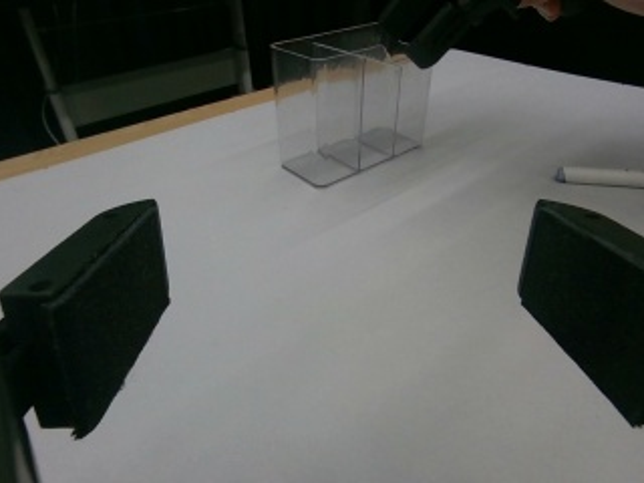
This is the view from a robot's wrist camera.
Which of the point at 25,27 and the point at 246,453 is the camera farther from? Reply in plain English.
The point at 25,27 is further.
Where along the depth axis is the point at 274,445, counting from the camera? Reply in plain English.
18.8 cm.
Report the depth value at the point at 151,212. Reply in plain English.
Close to 9.0 cm.
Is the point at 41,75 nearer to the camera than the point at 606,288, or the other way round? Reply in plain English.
The point at 606,288, by the look of it.
